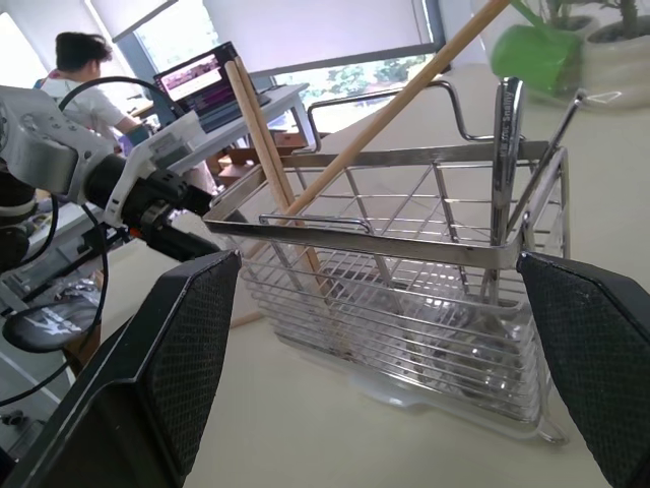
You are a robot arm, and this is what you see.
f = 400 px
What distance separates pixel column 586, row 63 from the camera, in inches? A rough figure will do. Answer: I'd say 19 inches.
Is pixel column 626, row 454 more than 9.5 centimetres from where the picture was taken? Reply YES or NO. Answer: NO
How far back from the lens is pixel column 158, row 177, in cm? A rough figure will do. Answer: 34 centimetres.
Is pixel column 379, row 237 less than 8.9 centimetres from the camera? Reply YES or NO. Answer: NO
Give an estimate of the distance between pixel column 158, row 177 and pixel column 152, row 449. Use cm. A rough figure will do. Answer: Looks like 31 centimetres.
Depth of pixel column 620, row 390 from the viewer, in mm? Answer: 67 millimetres from the camera.
